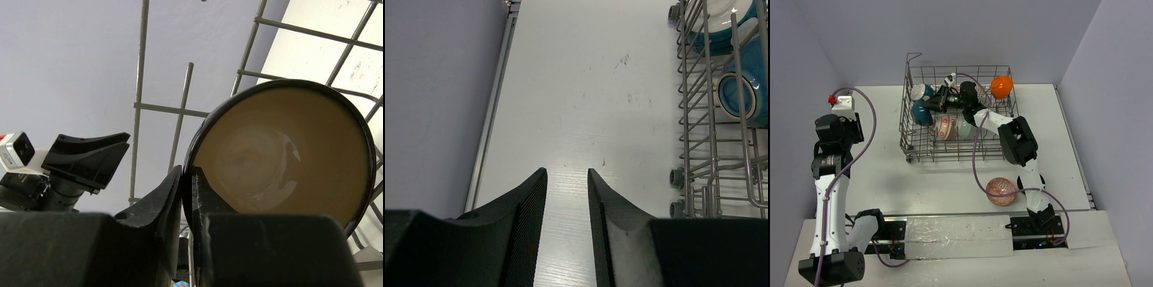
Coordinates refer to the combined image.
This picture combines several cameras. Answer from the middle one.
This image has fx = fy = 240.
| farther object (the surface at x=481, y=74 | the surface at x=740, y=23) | the surface at x=481, y=74 |
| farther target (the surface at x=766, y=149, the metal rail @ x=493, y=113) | the metal rail @ x=493, y=113 |
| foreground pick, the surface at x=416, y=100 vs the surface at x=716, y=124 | the surface at x=416, y=100 |
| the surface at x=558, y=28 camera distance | 513 millimetres |
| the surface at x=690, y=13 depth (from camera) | 360 millimetres |
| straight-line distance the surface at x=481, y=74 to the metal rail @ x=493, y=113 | 87 millimetres |
